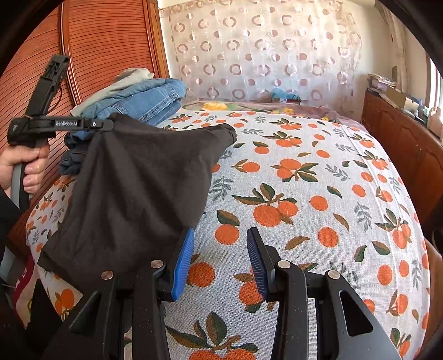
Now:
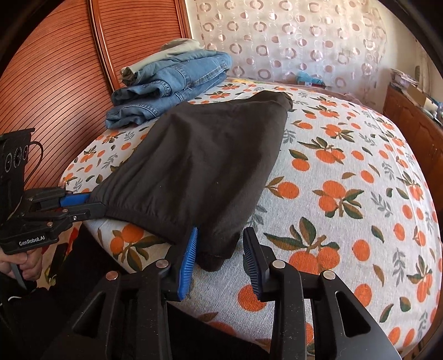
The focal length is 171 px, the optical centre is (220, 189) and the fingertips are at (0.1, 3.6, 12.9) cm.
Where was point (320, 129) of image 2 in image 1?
[270, 170]
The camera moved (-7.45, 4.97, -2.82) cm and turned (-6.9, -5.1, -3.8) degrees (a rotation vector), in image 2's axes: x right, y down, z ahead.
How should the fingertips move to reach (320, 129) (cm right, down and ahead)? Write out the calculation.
Same point in image 1: (270, 170)
Lens distortion: too large to triangulate
Depth: about 22.3 cm
Right of the camera: about 15.6 cm
Down from the camera: about -9.4 cm
Offset = (right, down, depth) - fingertips = (15.6, -9.4, 22.3) - (0.1, 3.6, 12.9) = (15.5, -13.0, 9.4) cm
Between the fingers? no
